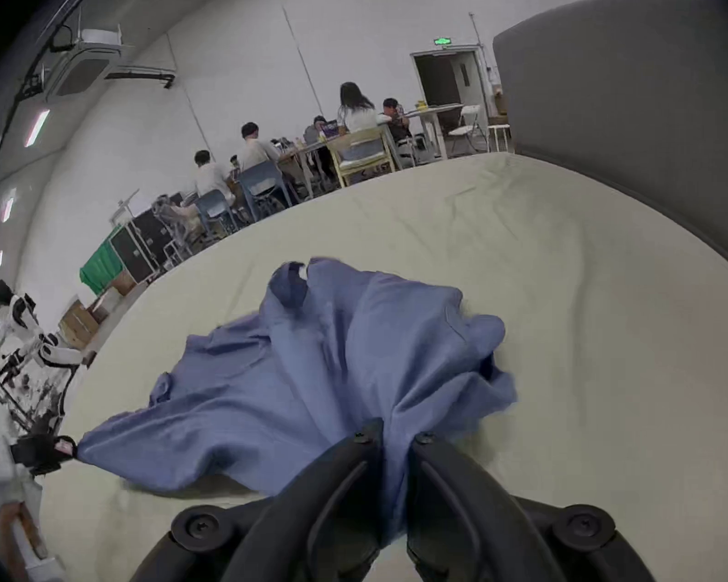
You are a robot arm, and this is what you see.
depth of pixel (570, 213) 37.7 cm or so.
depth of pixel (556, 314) 22.8 cm or so.
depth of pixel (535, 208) 43.0 cm or so.
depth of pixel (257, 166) 244.9 cm or so.
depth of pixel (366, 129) 214.9 cm or so.
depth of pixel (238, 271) 66.5 cm or so.
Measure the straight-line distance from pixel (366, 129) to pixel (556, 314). About 246.0 cm apart.
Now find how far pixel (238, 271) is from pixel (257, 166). Estimated: 232.5 cm.
